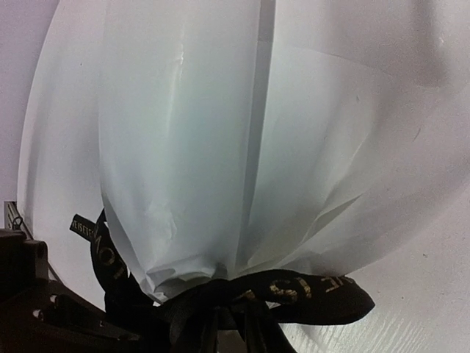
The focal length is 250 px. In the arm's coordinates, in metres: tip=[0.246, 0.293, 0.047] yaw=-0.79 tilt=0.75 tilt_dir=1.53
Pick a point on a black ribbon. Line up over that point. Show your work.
Black ribbon: pixel (248, 292)
Spot straight below the gripper: (281, 270)
Gap right in the picture ≈ 0.007 m (as if seen from straight overhead; perspective puts the point's pixel left of the landing spot)
Gap up in the picture ≈ 0.007 m (as if seen from straight overhead; perspective puts the point's pixel below the landing spot)
Picture right, in the arm's axes = (cos(yaw), sin(yaw)) = (cos(-0.79), sin(-0.79)) = (0.704, -0.710)
Picture up, in the arm's axes = (-sin(yaw), cos(yaw)) = (0.710, 0.704)
Move = gap right * picture right + gap up * picture up = 0.007 * (0.704, -0.710) + 0.007 * (0.710, 0.704) = (0.010, 0.000) m
Goal = tip + move = (0.246, 0.293) + (0.010, 0.000) = (0.256, 0.293) m
Distance to move = sqrt(0.010^2 + 0.000^2) = 0.010 m
Lined up before the move (within 0.02 m)? 0.010 < 0.02, so yes
